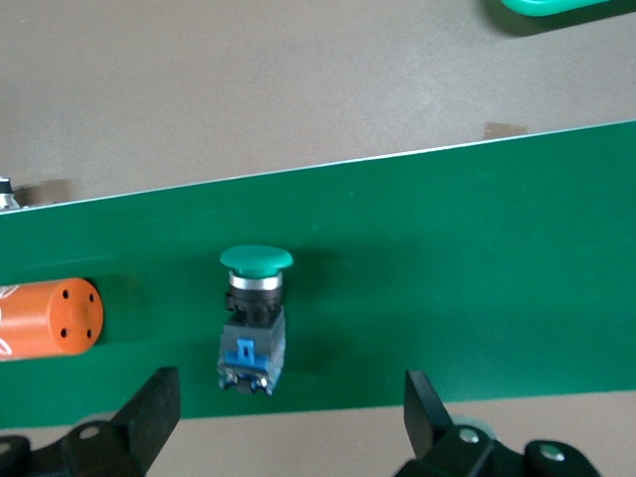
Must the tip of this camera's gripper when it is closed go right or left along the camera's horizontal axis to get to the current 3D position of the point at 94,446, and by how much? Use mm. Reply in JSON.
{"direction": "left", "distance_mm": 49}

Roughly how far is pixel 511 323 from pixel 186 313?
192 millimetres

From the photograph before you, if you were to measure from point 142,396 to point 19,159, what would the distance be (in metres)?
0.288

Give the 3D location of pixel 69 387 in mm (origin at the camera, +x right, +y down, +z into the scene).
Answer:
(-169, 99, 256)

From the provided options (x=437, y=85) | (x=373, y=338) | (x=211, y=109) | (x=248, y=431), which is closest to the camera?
(x=373, y=338)

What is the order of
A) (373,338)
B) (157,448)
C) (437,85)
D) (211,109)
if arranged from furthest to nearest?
(211,109) → (437,85) → (373,338) → (157,448)

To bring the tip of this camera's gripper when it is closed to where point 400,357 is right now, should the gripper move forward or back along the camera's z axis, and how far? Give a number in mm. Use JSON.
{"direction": "forward", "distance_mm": 63}

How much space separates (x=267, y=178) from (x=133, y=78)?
158mm

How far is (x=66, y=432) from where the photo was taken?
0.316 metres

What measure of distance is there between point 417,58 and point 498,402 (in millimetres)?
265

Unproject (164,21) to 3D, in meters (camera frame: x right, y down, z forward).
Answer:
(-0.114, -0.161, 0.280)

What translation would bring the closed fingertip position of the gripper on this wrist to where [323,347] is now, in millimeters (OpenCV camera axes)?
(13, 5, 67)

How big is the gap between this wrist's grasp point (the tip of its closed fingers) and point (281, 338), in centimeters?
5.4

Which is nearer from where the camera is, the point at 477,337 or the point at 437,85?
the point at 477,337

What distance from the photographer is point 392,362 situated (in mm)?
228

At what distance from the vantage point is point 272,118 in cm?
28.2

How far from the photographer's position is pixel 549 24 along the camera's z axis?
252 mm

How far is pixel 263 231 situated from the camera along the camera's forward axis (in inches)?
8.83

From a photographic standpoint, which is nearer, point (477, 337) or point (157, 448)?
point (157, 448)

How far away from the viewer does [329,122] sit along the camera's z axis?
10.96 inches

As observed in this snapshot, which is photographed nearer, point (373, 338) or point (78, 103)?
point (373, 338)

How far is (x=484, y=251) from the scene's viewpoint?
212 mm

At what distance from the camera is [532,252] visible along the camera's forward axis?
20.9 centimetres

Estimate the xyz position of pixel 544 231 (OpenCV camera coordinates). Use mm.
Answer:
(121, -5, 206)

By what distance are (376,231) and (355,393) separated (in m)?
0.100

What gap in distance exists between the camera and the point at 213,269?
0.232 meters

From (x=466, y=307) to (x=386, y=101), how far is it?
0.151 m
